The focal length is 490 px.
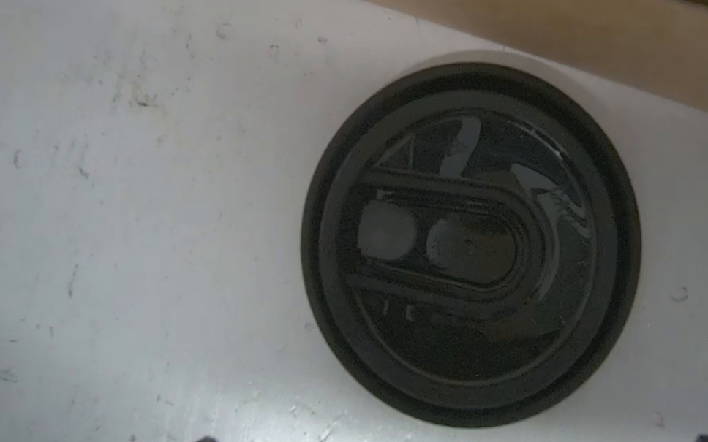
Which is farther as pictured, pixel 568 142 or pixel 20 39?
pixel 20 39

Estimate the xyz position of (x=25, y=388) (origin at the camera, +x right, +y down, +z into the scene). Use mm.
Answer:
(-92, 45, 163)

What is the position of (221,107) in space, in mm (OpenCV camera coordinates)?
(-36, -31, 148)

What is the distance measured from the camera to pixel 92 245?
0.158 metres

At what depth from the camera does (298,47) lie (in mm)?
143

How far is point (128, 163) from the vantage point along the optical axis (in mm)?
155

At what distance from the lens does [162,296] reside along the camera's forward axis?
0.153 m

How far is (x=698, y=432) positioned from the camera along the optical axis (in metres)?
0.119

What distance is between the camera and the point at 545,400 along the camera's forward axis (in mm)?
120

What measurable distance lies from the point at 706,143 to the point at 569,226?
45 mm

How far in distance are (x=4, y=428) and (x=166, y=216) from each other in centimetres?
7.4

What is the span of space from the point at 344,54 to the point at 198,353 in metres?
0.090

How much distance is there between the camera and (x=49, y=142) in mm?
161

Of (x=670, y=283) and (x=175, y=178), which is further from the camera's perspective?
(x=175, y=178)

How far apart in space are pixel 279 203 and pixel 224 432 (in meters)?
0.062

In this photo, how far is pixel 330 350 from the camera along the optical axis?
142 millimetres

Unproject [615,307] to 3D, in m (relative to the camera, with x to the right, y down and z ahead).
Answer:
(0.066, 0.020, 0.116)

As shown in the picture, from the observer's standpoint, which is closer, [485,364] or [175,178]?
[485,364]

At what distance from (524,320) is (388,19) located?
8.5 centimetres

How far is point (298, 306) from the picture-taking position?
0.471 feet
